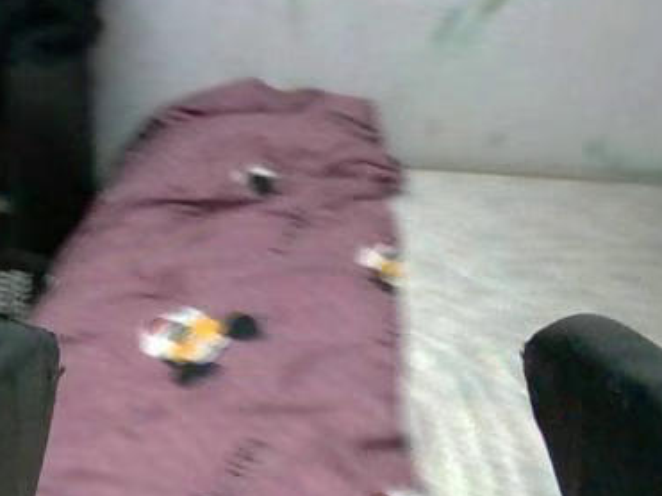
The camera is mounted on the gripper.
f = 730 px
- What's nearer the camera in this picture, the point at [211, 298] or the point at [166, 181]?
1) the point at [166, 181] 2) the point at [211, 298]
- 2
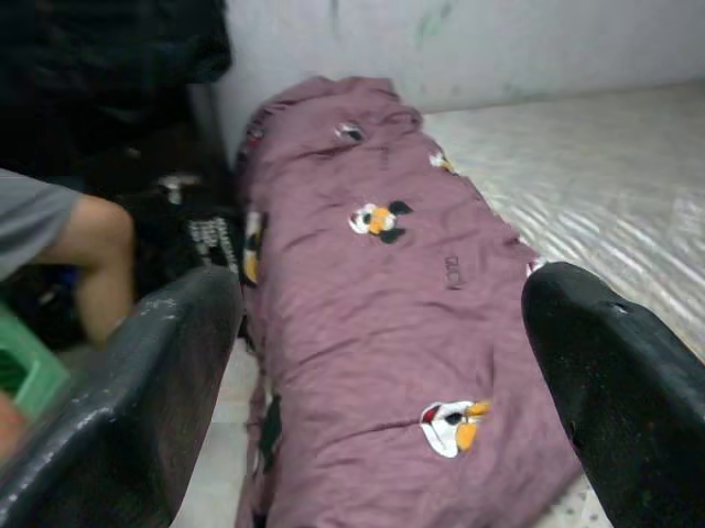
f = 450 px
- What's nearer the camera in this picture, the point at [462, 166] or the point at [614, 482]?
1) the point at [614, 482] 2) the point at [462, 166]
- 1
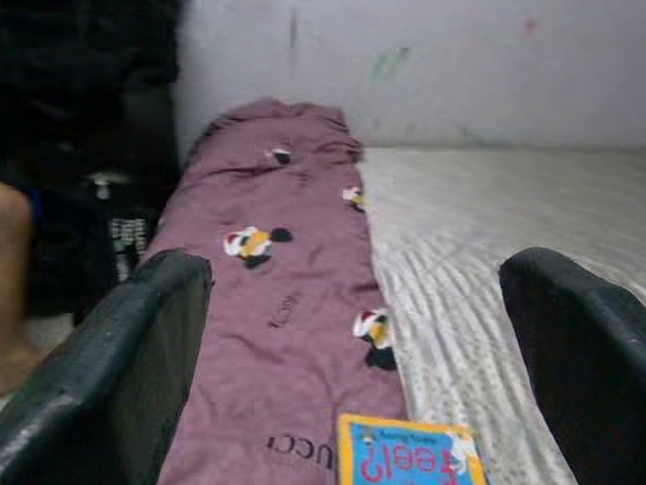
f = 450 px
- What's nearer the camera in this picture, the point at [204, 175] or the point at [271, 309]?
1) the point at [271, 309] 2) the point at [204, 175]
- 1
